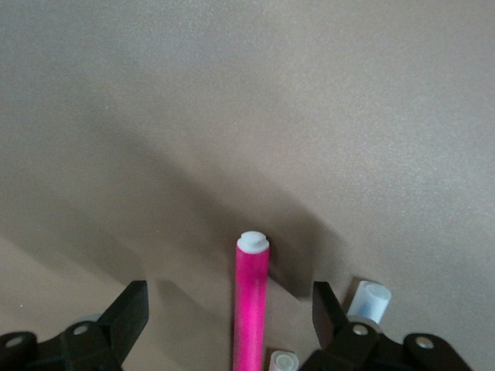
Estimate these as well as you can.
the pink marker near x=251, y=310 left/right of gripper ... right
